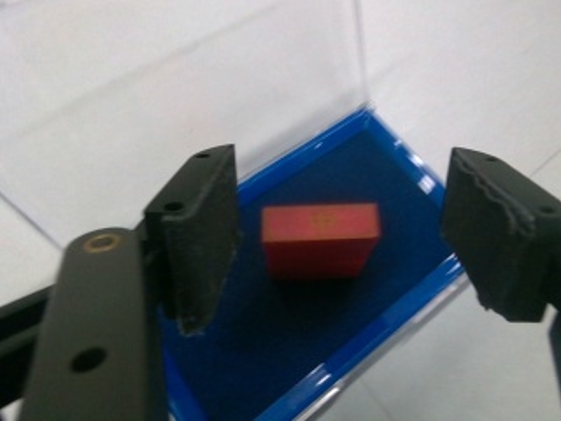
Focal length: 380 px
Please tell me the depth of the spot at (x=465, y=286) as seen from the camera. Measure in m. About 0.152 meters
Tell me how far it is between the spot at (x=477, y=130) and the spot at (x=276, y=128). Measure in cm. About 10.2 centimeters
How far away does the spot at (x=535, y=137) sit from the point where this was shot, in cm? About 18.1 centimeters
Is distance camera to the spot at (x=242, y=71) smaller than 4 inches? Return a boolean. False
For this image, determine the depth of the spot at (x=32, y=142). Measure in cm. About 19.2 centimeters
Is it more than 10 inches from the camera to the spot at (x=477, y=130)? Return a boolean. False
